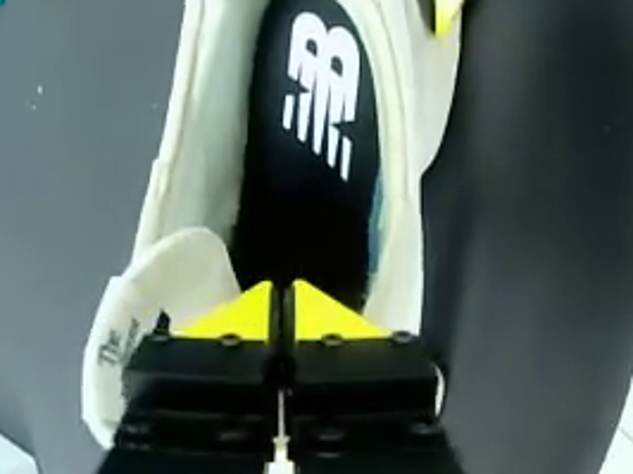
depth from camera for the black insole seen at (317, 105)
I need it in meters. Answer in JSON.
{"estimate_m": 0.177}

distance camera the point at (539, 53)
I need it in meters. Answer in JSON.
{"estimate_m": 0.186}

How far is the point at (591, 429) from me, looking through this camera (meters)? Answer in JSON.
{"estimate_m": 0.211}

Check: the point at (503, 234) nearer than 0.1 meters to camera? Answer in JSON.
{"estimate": false}

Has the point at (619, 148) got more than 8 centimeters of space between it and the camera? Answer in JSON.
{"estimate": true}

